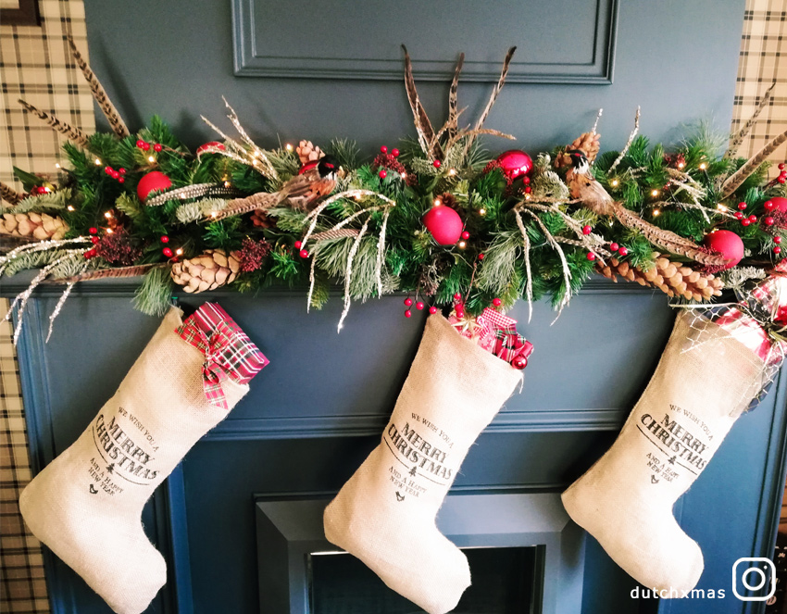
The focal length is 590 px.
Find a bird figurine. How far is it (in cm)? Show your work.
Position in the image: (627, 216)
Opposite edges: (568, 173), (723, 264)
Size in pixels = √((723 - 568)² + (264 - 173)²) = 180 px
Real size ≈ 26.7 cm
Depth = focal length · real size / size in pixels = 590 · 26.7 / 180 = 87.5 cm
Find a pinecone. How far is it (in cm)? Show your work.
Position in the image: (667, 278)
Opposite edges: (596, 265), (723, 286)
Size in pixels = √((723 - 596)² + (286 - 265)²) = 129 px
Real size ≈ 19.6 cm
Depth = focal length · real size / size in pixels = 590 · 19.6 / 129 = 89.6 cm
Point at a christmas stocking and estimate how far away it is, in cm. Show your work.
Position in the image: (671, 447)
Opposite edges: (618, 564), (735, 311)
Size in pixels = √((735 - 618)² + (564 - 311)²) = 279 px
Real size ≈ 48.3 cm
Depth = focal length · real size / size in pixels = 590 · 48.3 / 279 = 102.1 cm
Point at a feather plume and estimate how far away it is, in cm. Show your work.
Position in the image: (419, 111)
Opposite edges: (402, 45), (431, 156)
Size in pixels = √((431 - 402)² + (156 - 45)²) = 115 px
Real size ≈ 19.1 cm
Depth = focal length · real size / size in pixels = 590 · 19.1 / 115 = 98.0 cm
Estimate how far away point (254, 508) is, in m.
1.140
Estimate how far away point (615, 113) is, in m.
1.029
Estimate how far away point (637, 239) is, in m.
0.875
